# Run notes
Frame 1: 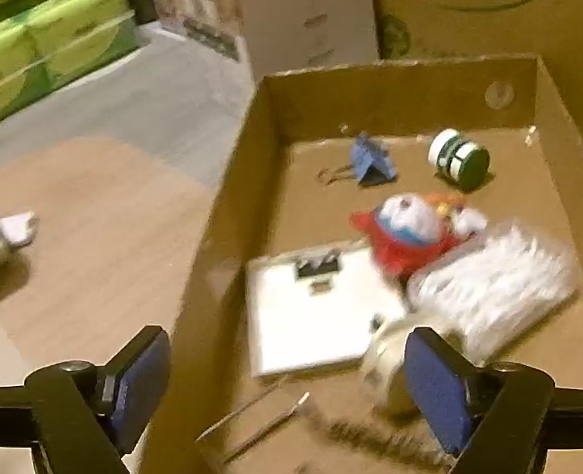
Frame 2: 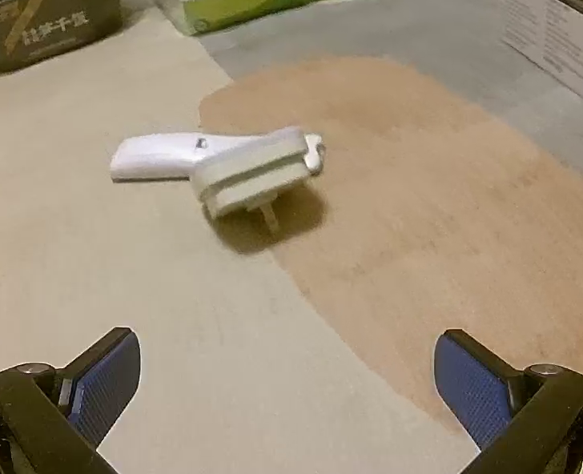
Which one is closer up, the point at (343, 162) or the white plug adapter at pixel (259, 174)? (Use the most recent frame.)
The white plug adapter at pixel (259, 174).
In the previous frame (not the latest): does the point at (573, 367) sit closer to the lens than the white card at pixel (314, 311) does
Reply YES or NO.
YES.
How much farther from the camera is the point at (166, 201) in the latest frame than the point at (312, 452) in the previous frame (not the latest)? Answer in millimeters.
100 millimetres.
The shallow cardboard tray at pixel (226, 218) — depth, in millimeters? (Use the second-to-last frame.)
Approximately 344 millimetres.
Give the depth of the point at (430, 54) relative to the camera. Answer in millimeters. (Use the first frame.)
Approximately 492 millimetres.
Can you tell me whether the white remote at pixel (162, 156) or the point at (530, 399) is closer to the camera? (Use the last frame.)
The point at (530, 399).
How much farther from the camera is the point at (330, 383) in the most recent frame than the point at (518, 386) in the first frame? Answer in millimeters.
178 millimetres.
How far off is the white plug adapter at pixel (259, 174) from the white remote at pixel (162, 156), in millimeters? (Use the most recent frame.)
Approximately 104 millimetres.
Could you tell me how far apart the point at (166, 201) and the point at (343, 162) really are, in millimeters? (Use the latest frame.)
Approximately 117 millimetres.
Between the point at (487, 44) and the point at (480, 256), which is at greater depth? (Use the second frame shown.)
The point at (487, 44).
